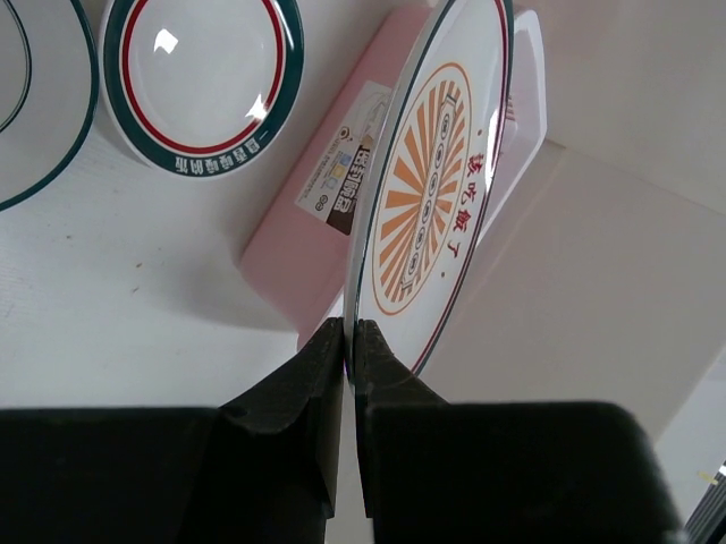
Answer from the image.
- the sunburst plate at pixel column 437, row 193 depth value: 161 mm
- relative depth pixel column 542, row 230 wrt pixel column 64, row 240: 549 mm
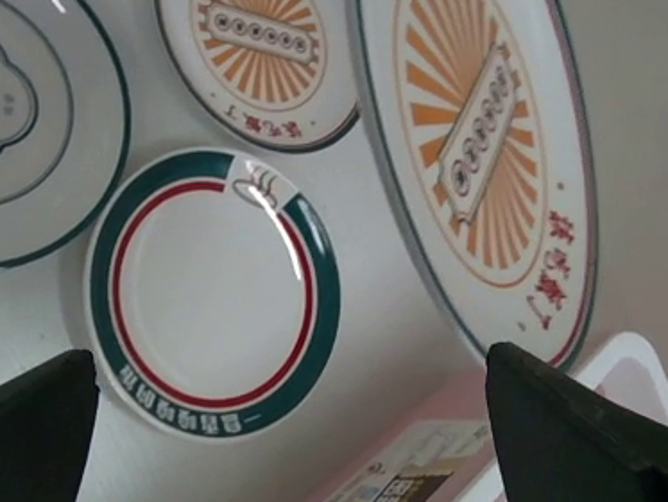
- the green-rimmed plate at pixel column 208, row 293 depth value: 434 mm
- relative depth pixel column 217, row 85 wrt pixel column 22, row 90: 81 mm
